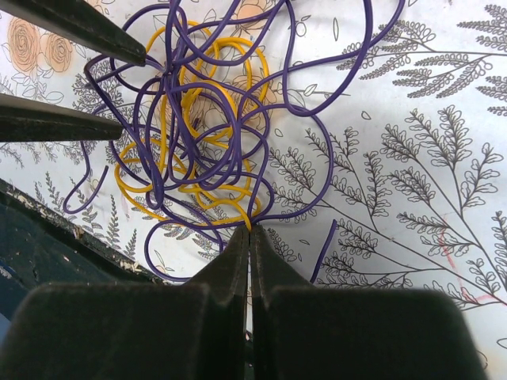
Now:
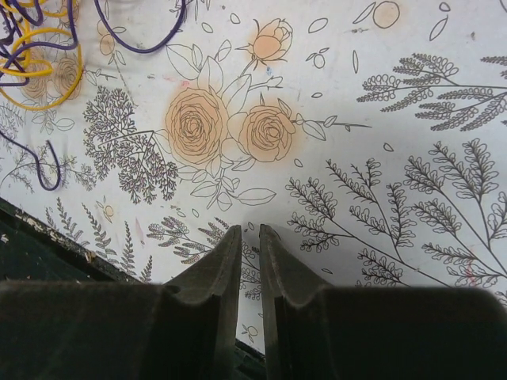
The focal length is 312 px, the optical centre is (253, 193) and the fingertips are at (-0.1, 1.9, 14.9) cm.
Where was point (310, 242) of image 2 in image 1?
[289, 213]
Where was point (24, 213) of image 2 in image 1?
[16, 190]
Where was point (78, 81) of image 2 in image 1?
[68, 54]
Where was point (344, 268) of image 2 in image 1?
[321, 239]
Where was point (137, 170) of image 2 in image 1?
[123, 143]
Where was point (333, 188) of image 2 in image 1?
[312, 157]
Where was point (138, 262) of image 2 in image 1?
[122, 236]
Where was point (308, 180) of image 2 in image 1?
[288, 150]
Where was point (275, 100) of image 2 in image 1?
[257, 69]
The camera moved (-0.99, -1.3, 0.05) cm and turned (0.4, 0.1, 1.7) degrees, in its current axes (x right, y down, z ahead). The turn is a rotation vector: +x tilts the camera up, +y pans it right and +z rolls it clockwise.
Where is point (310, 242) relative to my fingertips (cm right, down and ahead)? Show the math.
In image 1: (289, 213)
Lens distortion: small
Without the rotation = (289, 213) rotated by (-0.4, -0.1, -1.7) degrees = (289, 214)
Disparity in y = 214 - 242 = -28 px
Pixels from centre = 214 - 193 = 21 px
Depth = (focal length · move down - pixels from centre · move ahead) / disparity = (312 · (-1.3) - 21 · 0.05) / (-28) = (-405.6 - 1.05) / (-28) = -406.65 / (-28) = 14.5 cm
Right of the camera = (x - centre x) · depth / focal length = (310 - 253) · 14.5 / 312 = 2.6 cm
Down from the camera = (y - centre y) · depth / focal length = (242 - 193) · 14.5 / 312 = 2.3 cm
From the fingertips = (right, down, depth) - fingertips = (2.6, 2.3, 14.5) - (-0.1, 1.9, 14.9) = (2.7, 0.4, -0.4) cm
If I closed now, would that point be between the fingertips? maybe
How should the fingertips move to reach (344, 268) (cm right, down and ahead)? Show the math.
In image 1: (321, 239)
Lens distortion: small
Without the rotation = (321, 239) rotated by (-0.4, -0.1, -1.7) degrees = (322, 239)
Disparity in y = 239 - 268 = -29 px
Pixels from centre = 239 - 193 = 46 px
Depth = (focal length · move down - pixels from centre · move ahead) / disparity = (312 · (-1.3) - 46 · 0.05) / (-29) = (-405.6 - 2.3) / (-29) = -407.9 / (-29) = 14.1 cm
Right of the camera = (x - centre x) · depth / focal length = (344 - 253) · 14.1 / 312 = 4.1 cm
Down from the camera = (y - centre y) · depth / focal length = (268 - 193) · 14.1 / 312 = 3.4 cm
From the fingertips = (right, down, depth) - fingertips = (4.1, 3.4, 14.1) - (-0.1, 1.9, 14.9) = (4.2, 1.5, -0.8) cm
If I closed now, would that point be between the fingertips? maybe
